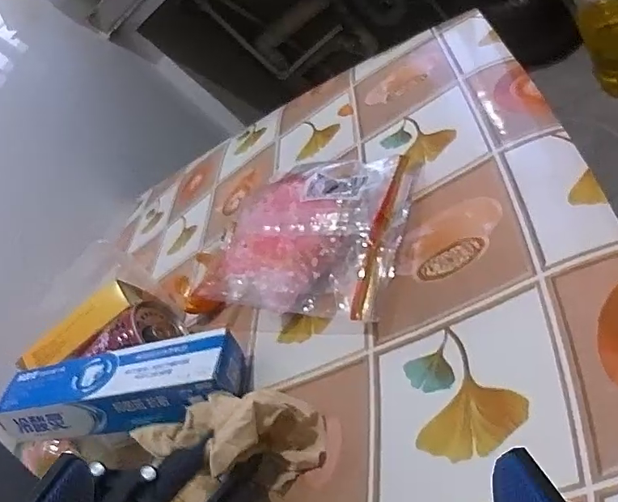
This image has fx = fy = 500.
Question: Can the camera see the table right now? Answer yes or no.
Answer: yes

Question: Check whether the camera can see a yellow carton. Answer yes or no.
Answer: yes

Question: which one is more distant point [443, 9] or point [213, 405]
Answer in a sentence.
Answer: It's point [443, 9].

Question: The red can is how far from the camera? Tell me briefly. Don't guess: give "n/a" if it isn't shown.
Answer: 0.345 meters, roughly.

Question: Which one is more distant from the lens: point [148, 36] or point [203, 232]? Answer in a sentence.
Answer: I think point [148, 36].

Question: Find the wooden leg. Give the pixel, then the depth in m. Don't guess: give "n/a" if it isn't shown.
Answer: n/a

